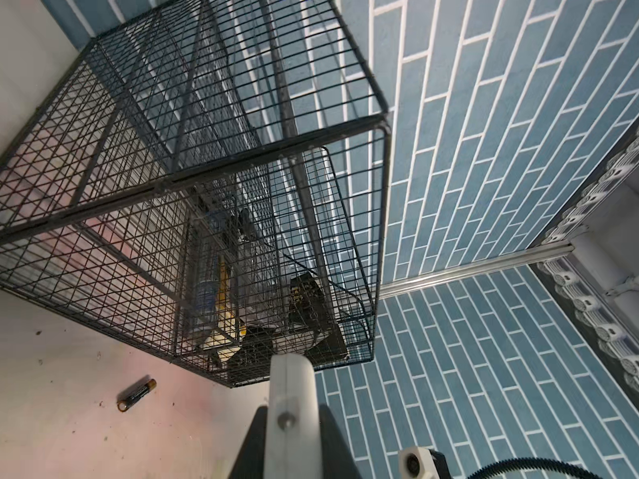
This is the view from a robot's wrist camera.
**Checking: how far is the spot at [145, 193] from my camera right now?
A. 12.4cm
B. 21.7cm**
A. 12.4cm

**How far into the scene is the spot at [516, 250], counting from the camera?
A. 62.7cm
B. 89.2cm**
B. 89.2cm

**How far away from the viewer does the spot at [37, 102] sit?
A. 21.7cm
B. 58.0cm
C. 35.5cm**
A. 21.7cm

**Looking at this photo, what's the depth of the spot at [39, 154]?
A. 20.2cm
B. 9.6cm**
A. 20.2cm

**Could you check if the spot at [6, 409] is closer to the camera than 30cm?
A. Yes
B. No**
A. Yes

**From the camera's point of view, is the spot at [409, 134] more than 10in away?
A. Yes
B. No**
A. Yes

